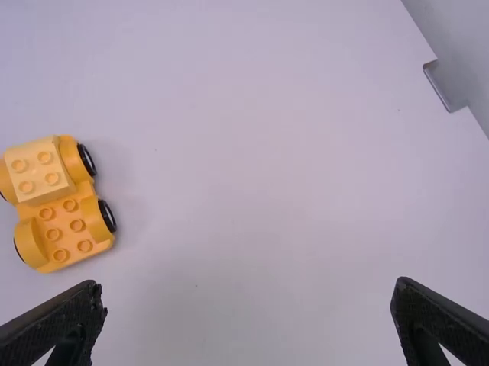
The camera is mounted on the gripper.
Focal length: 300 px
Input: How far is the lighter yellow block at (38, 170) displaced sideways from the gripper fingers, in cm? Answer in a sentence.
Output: Centering the tool tip on the lighter yellow block at (38, 170) calls for a sideways translation of 14.0cm left.
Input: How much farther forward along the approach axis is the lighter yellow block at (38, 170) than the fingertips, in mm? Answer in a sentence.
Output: The gripper's remaining advance to be level with the lighter yellow block at (38, 170) is 113mm.
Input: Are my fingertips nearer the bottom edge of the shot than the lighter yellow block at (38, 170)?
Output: Yes.
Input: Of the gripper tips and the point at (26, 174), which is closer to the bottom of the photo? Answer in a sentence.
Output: The gripper tips are nearer the bottom of the photo than the point at (26, 174).
